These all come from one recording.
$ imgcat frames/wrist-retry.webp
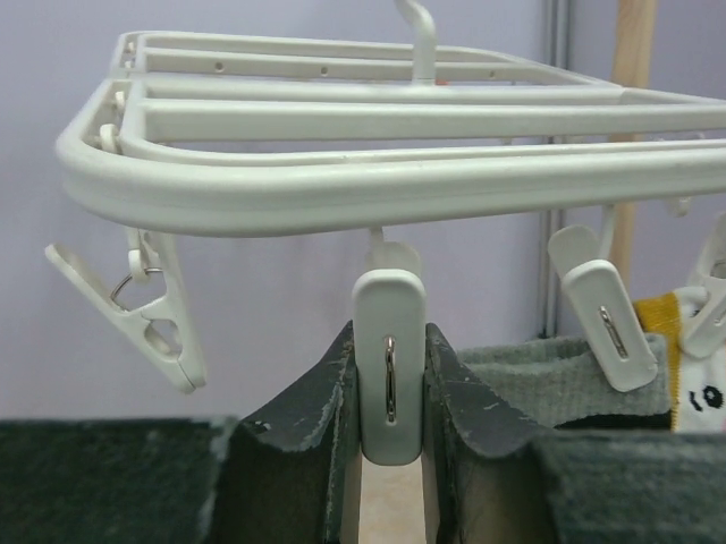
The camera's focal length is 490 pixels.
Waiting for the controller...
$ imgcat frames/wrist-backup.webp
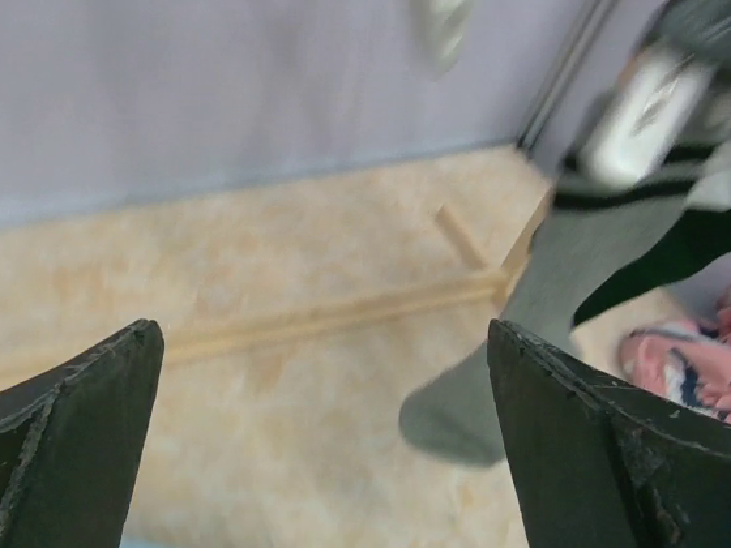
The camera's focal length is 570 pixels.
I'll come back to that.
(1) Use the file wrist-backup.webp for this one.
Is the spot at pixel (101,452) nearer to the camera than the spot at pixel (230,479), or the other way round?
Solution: the spot at pixel (101,452)
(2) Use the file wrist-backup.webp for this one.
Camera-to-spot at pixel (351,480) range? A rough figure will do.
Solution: about 483 millimeters
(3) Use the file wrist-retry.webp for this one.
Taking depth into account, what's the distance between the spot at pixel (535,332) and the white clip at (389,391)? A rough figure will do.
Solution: about 854 millimeters
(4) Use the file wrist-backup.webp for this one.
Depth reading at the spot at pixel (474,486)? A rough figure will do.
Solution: about 511 millimeters
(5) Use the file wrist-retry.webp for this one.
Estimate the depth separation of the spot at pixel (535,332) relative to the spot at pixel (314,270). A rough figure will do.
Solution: about 311 millimeters
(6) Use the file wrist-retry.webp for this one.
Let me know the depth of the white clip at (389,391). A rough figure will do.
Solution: about 117 millimeters
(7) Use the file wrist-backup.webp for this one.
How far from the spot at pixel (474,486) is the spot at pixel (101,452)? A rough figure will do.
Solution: about 458 millimeters
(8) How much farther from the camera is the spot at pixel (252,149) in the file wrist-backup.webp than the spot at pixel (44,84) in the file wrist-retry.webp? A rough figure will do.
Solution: 291 millimeters
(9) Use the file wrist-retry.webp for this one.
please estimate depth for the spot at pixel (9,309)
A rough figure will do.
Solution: about 429 millimeters
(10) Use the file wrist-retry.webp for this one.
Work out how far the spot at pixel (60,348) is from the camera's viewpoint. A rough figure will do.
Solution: about 457 millimeters
